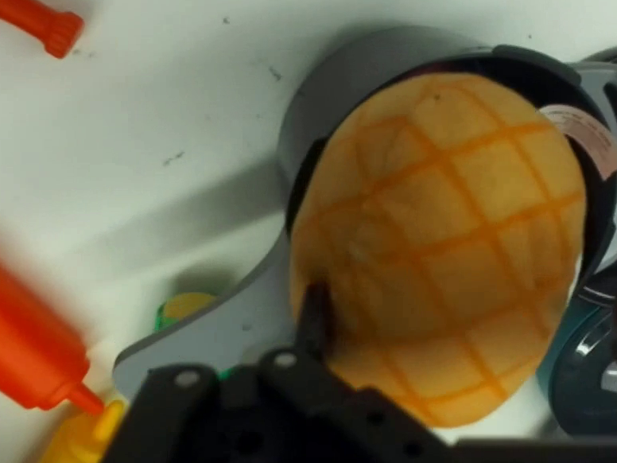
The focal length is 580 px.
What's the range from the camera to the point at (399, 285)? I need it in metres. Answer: 0.137
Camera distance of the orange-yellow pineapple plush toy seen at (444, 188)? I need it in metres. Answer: 0.134
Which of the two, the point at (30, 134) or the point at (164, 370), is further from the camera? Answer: point at (30, 134)
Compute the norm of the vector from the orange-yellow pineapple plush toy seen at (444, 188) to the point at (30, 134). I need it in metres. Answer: 0.189
